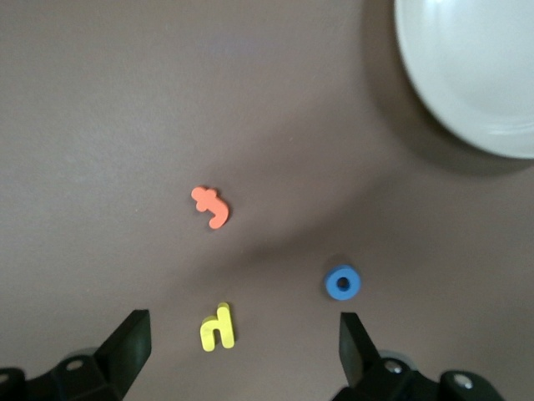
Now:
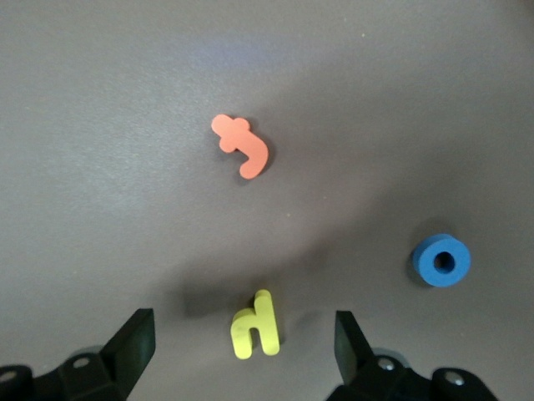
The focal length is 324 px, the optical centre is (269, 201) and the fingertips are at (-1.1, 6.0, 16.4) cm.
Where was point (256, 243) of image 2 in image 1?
[219, 270]
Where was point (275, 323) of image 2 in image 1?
[231, 326]
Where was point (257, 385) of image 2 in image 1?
[218, 370]
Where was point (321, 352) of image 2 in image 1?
[263, 346]
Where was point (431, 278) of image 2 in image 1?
[335, 294]
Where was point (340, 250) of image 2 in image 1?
[276, 275]
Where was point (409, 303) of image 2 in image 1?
[322, 311]
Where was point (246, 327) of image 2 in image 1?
[211, 329]
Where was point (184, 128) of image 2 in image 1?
[172, 195]
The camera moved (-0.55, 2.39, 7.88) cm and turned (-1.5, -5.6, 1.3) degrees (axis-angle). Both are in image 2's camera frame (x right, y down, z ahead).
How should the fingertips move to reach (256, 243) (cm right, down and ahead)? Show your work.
Same point in image 1: (219, 270)
Lens distortion: small
Corrected for the turn = (219, 270) rotated by (1.5, 5.6, -1.3) degrees = (253, 261)
Disparity in y = 261 - 243 = 18 px
Pixels from centre = 261 - 201 = 60 px
Depth = (focal length * move down - pixels from centre * move ahead) / disparity = (324 * 2.39 - 60 * 7.88) / 18 = (774.36 - 472.8) / 18 = 301.56 / 18 = 16.8 cm
Right of the camera = (x - centre x) * depth / focal length = (256 - 269) * 16.8 / 324 = -0.7 cm
Down from the camera = (y - centre y) * depth / focal length = (243 - 201) * 16.8 / 324 = 2.2 cm
From the fingertips = (right, down, depth) - fingertips = (-0.7, 2.2, 16.8) - (-1.1, 6.0, 16.4) = (0.4, -3.8, 0.4) cm
Is that point where the fingertips would close? no
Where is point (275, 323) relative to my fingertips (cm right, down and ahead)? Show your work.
Same point in image 1: (231, 326)
Lens distortion: small
Corrected for the turn = (231, 326) rotated by (1.5, 5.6, -1.3) degrees = (266, 316)
Disparity in x = 266 - 275 = -9 px, too small to triangulate
Estimated depth: about 16.2 cm
Right of the camera = (x - centre x) * depth / focal length = (275 - 269) * 16.2 / 324 = 0.3 cm
Down from the camera = (y - centre y) * depth / focal length = (323 - 201) * 16.2 / 324 = 6.1 cm
From the fingertips = (right, down, depth) - fingertips = (0.3, 6.1, 16.2) - (-1.1, 6.0, 16.4) = (1.4, 0.1, -0.2) cm
Is that point where the fingertips would close? yes
